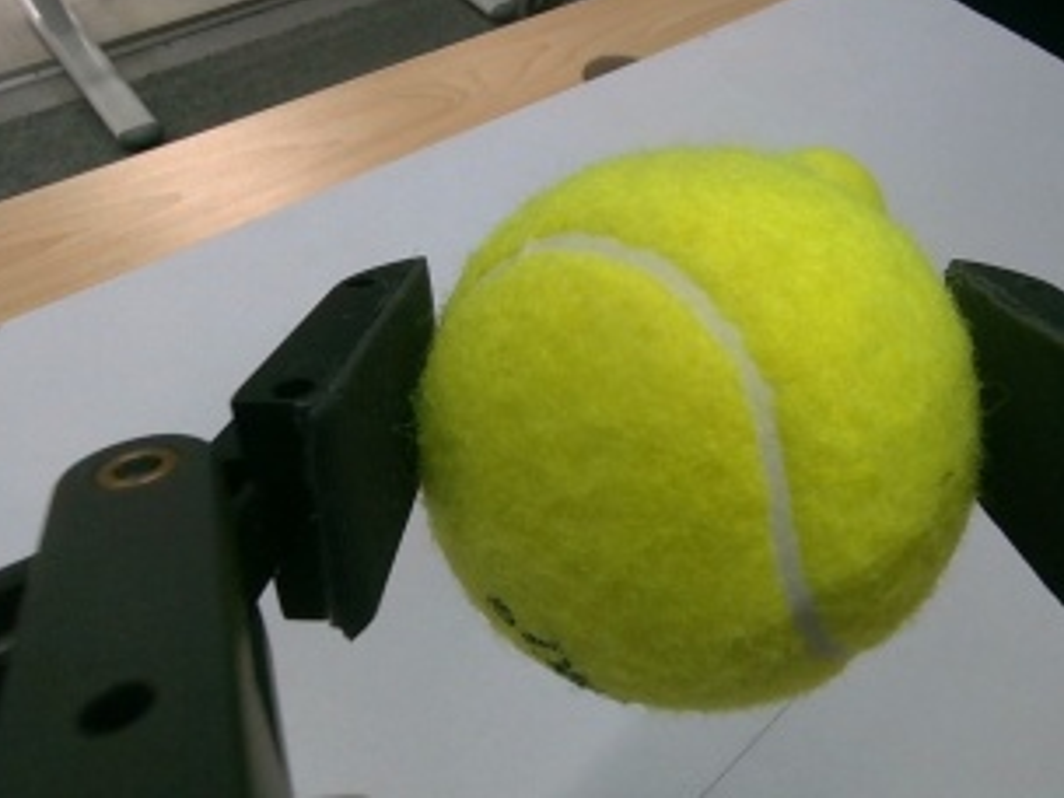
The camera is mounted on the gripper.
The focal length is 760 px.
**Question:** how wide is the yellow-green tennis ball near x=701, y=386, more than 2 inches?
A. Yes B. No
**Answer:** A. Yes

